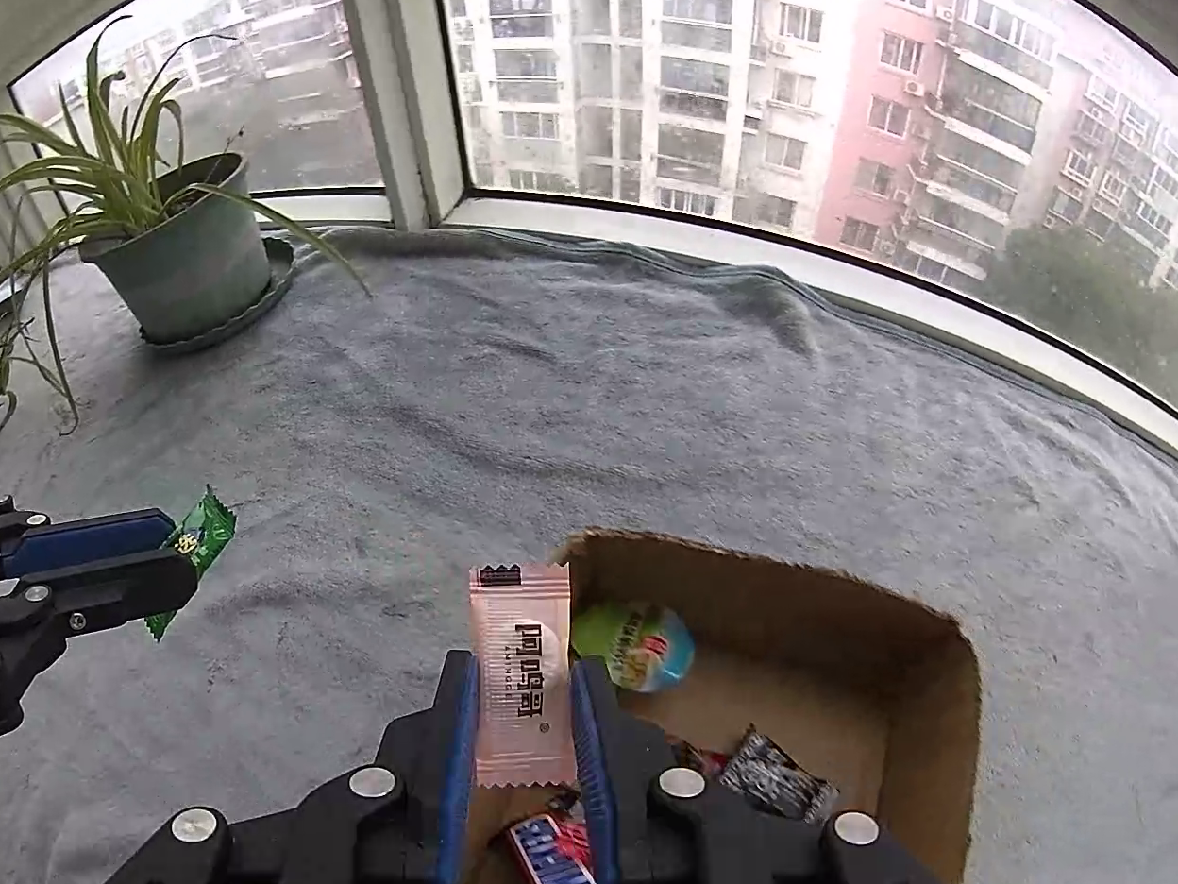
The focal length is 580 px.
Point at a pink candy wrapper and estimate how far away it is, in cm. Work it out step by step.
Pixel: (520, 674)
Edge pixels: (518, 565), (525, 786)
Size in pixels = sqrt((525 - 518)^2 + (786 - 565)^2) = 221 px
Physical size ≈ 5.0 cm
Distance = focal length * physical size / size in pixels = 580 * 5.0 / 221 = 13.1 cm
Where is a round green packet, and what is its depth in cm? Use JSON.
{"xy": [633, 646], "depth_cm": 22.1}
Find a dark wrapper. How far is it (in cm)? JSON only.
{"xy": [780, 773], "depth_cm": 19.7}
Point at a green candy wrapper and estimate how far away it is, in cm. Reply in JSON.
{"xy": [196, 547], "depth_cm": 15.8}
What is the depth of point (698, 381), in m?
0.333
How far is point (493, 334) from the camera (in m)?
0.369
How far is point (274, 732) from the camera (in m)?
0.241
